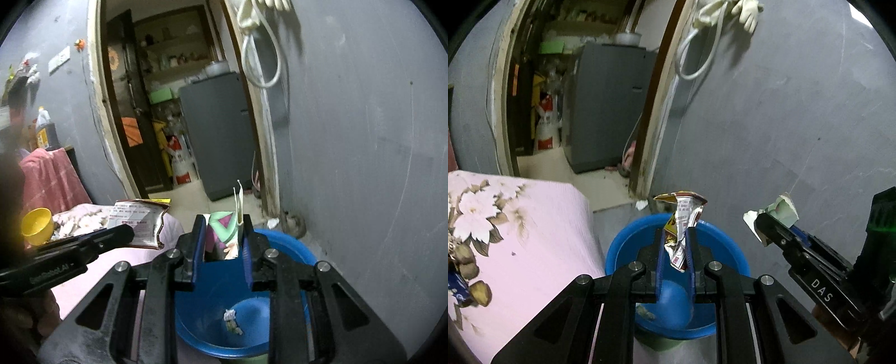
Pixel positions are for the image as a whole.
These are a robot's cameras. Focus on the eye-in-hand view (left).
**Question:** The spot at pixel (x=164, y=190) is how far from the grey cabinet seen at (x=218, y=134)? Report lengths in m. Roughly is fine. Format: JSON
**Answer:** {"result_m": 0.87}

**Question:** camera to the grey cabinet seen at (x=218, y=134) distance pls
Report lengths in m. Roughly is fine. Format: JSON
**Answer:** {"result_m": 1.09}

**Question:** Compare the spot at pixel (x=261, y=99) with the spot at pixel (x=335, y=61): which one is closer to the camera? Format: JSON
**Answer:** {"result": "spot at pixel (x=335, y=61)"}

**Question:** Estimate the distance that separates the spot at pixel (x=97, y=136) and the blue bin seen at (x=291, y=246). Report lengths in m. Roughly is fine. Format: JSON
**Answer:** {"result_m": 0.85}

**Question:** Who's farther from the camera here, the spot at pixel (x=119, y=52) or the blue bin seen at (x=291, y=246)? Format: JSON
**Answer:** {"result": "spot at pixel (x=119, y=52)"}

**Question:** How far is the spot at pixel (x=97, y=136) from me, looking through this camera? Report lengths in m. Roughly is fine. Format: JSON
**Answer:** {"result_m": 0.63}

**Question:** Tell me the distance from the viewpoint to the spot at pixel (x=259, y=209). Report lengths in m. Roughly is fine. Format: JSON
**Answer:** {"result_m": 1.08}

